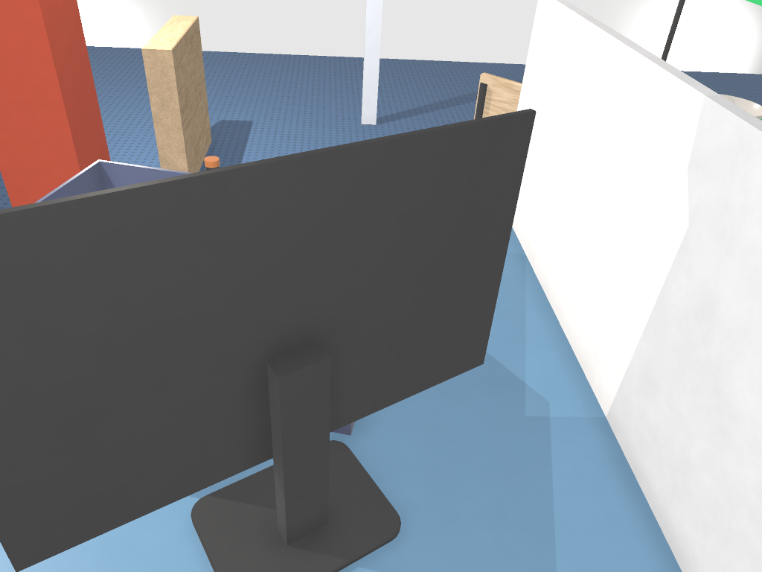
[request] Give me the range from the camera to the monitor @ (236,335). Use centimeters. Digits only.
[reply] 53.8
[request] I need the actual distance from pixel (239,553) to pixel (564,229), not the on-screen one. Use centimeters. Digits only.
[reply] 75.0
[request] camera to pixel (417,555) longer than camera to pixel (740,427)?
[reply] Yes.
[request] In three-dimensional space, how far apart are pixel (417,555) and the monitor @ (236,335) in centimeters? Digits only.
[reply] 37.4
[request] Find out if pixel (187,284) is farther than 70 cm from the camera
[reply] No.
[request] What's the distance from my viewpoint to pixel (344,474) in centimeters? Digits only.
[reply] 79.9
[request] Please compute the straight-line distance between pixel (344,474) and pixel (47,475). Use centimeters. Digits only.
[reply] 38.4
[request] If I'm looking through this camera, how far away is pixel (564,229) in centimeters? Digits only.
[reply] 109.1
